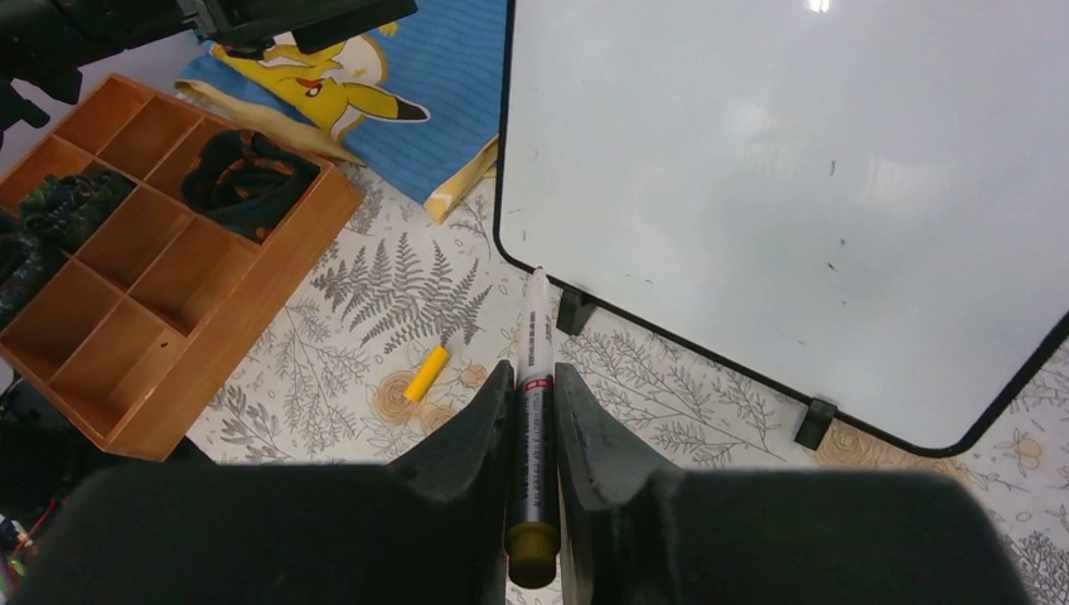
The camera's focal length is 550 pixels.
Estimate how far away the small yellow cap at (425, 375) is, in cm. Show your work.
Real span ≈ 4.2 cm
Edges: (410, 400), (444, 348)
Apparent span = √((444 − 410)² + (400 − 348)²) = 62 px
Depth = focal length × real span / apparent span = 550 × 4.2 / 62 = 37.3 cm
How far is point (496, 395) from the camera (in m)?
0.116
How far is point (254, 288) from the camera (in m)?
0.417
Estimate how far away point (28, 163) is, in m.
0.533
